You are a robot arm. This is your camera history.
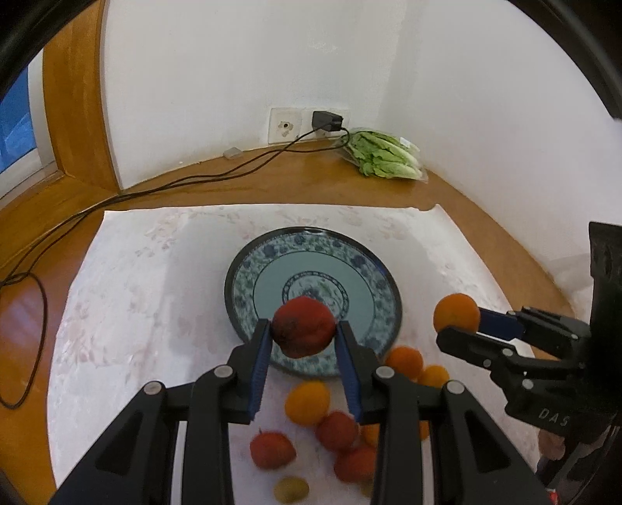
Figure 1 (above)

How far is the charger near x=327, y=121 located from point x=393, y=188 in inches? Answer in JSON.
{"value_in": 8.6}
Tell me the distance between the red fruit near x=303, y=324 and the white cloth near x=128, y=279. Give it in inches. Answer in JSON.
{"value_in": 8.5}
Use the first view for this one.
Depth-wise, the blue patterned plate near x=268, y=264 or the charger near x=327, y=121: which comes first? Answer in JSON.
{"value": "blue patterned plate"}
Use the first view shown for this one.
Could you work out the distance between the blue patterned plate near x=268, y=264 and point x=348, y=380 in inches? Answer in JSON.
{"value_in": 7.1}
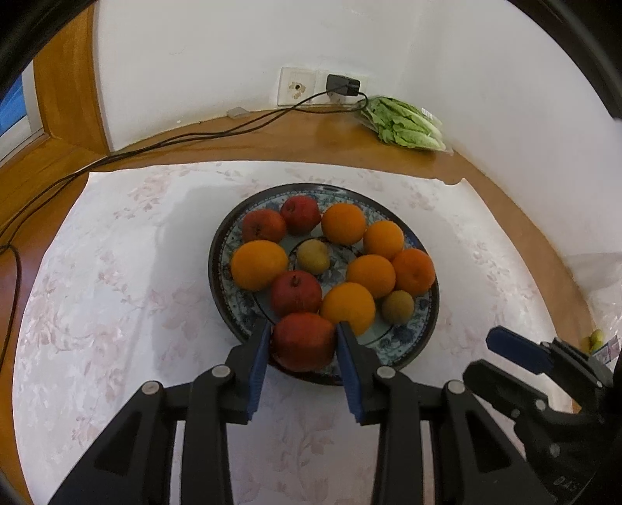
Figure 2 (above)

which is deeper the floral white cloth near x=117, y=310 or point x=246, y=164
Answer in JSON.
{"value": "point x=246, y=164"}
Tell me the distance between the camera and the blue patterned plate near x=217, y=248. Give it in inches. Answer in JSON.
{"value_in": 6.2}
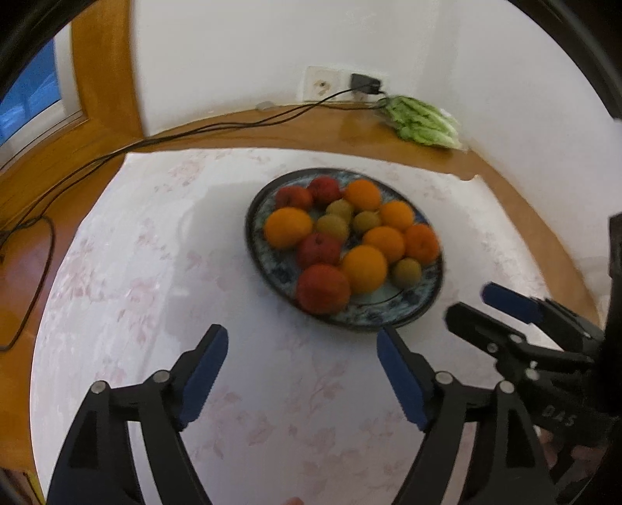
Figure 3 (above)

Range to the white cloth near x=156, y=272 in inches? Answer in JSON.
{"value_in": 6.5}
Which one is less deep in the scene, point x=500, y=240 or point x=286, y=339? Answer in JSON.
{"value": "point x=286, y=339"}
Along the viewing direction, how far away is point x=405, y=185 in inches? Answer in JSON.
{"value_in": 11.2}
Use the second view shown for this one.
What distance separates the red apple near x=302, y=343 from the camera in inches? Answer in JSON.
{"value_in": 4.1}
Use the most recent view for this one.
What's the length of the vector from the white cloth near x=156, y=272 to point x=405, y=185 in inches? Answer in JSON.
{"value_in": 11.9}
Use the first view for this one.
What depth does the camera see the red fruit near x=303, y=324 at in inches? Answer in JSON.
{"value_in": 4.2}
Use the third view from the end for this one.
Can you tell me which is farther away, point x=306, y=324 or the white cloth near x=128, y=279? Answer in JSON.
{"value": "white cloth near x=128, y=279"}
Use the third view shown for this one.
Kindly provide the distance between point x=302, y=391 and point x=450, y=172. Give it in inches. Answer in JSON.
{"value_in": 17.1}
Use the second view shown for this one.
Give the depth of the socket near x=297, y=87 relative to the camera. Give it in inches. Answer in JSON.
{"value_in": 15.5}
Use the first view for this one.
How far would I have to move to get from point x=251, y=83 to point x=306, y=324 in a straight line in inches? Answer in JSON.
{"value_in": 18.5}
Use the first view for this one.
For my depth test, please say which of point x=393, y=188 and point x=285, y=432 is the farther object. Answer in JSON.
{"value": "point x=393, y=188"}
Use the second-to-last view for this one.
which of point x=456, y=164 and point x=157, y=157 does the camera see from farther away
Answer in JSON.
{"value": "point x=456, y=164"}
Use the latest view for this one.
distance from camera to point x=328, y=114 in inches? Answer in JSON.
{"value_in": 16.4}
